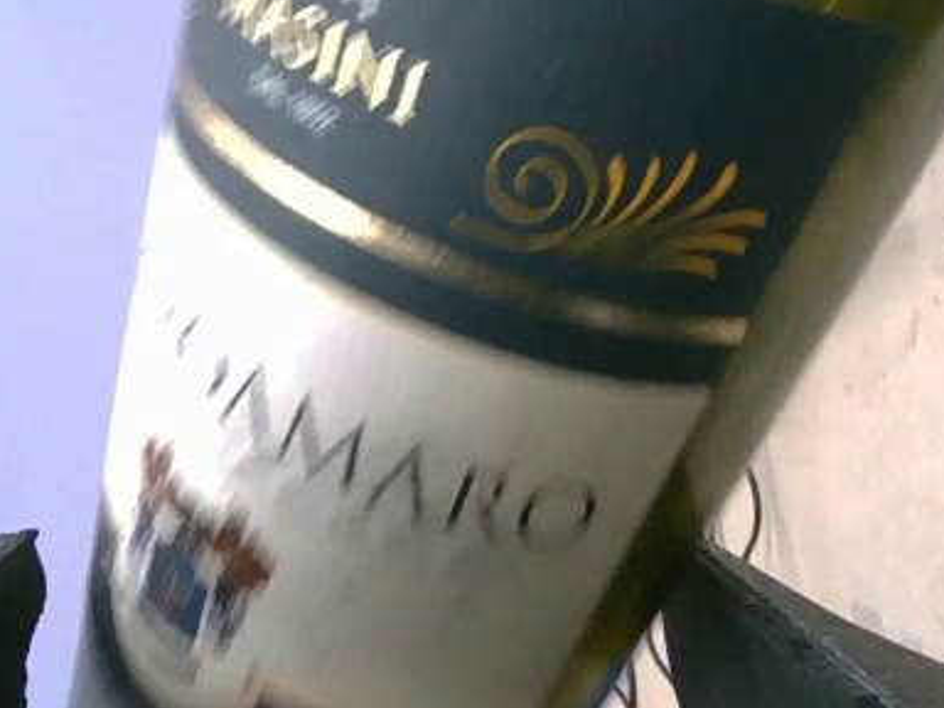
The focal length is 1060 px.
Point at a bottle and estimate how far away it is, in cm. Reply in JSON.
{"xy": [596, 15], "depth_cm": 7.4}
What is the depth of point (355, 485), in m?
0.096
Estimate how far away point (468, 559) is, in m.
0.099
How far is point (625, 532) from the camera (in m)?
0.102
